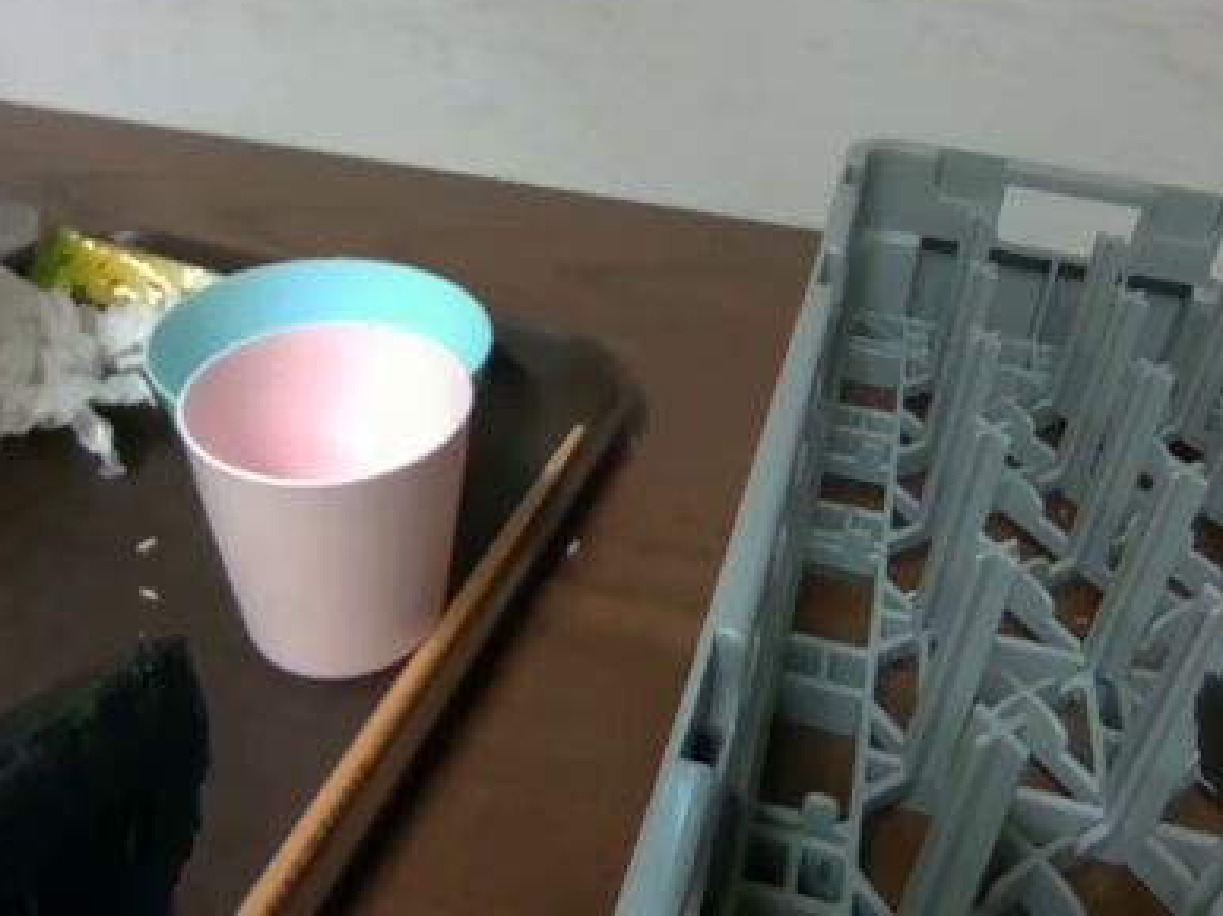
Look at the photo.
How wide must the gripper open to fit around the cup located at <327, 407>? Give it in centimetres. 6.2 cm
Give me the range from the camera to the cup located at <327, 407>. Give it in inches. 12.0 in
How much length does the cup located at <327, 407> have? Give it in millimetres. 99 mm
